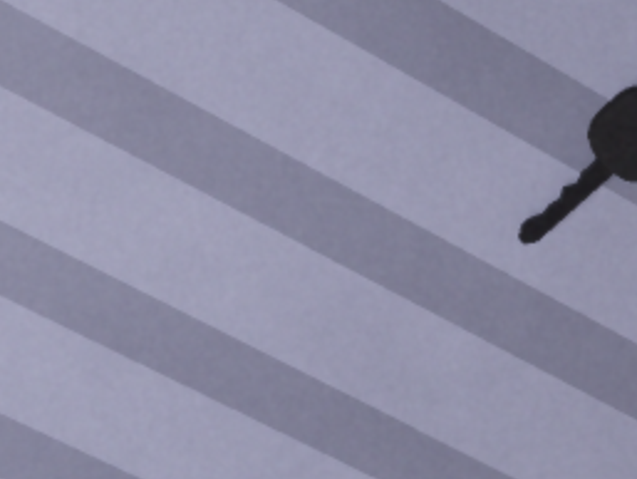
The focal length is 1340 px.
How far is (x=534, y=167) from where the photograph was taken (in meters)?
0.353

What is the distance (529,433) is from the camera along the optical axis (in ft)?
1.292

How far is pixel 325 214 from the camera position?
1.179 feet

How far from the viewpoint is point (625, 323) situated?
376mm

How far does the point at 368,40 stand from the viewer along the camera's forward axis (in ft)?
1.102

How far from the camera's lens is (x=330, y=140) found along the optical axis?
1.145 ft

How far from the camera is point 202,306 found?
14.69 inches

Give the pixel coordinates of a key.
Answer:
(620, 150)
